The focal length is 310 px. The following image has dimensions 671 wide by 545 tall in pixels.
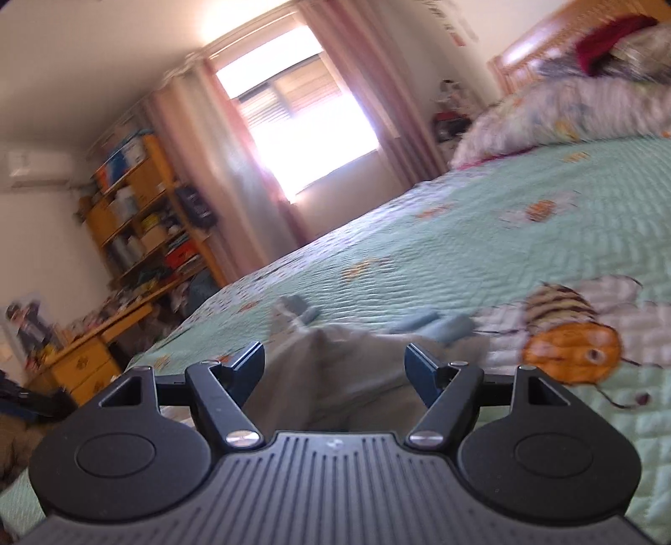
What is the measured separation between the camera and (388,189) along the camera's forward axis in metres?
2.525

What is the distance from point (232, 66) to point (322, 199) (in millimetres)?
1590

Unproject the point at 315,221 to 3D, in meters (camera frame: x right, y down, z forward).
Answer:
(-0.174, -0.427, 2.573)

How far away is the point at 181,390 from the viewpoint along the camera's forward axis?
0.081 metres

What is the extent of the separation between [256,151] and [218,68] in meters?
0.971

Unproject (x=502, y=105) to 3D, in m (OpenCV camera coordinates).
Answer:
(0.747, -0.752, 1.123)

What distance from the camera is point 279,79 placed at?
2.491 meters

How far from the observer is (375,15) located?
208.6 centimetres

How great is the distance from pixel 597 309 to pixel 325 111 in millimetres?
2787

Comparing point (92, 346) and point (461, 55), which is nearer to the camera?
point (92, 346)

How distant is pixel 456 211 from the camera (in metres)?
0.626

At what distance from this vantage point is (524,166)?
689 millimetres

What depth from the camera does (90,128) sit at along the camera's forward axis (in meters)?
2.084

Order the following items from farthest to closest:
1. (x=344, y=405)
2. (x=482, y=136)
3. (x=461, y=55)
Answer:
(x=461, y=55)
(x=482, y=136)
(x=344, y=405)

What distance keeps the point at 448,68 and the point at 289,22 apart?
1.489 m

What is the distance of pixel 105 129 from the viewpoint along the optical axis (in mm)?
2300

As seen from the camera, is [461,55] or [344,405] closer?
[344,405]

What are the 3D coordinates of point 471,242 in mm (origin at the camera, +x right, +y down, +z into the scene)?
(186, -42, 406)

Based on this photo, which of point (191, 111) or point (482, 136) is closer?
point (482, 136)

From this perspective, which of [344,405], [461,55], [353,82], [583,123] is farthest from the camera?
[353,82]

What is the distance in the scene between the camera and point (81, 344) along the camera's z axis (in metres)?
1.233

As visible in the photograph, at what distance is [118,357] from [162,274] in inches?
37.45

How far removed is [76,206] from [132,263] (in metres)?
0.852
